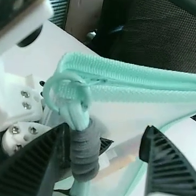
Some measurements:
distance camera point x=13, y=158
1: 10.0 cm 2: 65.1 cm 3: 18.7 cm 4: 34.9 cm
1
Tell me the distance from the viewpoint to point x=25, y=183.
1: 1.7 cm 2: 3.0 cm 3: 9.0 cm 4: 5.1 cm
3
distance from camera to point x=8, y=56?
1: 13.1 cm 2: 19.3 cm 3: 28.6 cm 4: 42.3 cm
4
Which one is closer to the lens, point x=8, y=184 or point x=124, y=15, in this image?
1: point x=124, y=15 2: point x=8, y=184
2
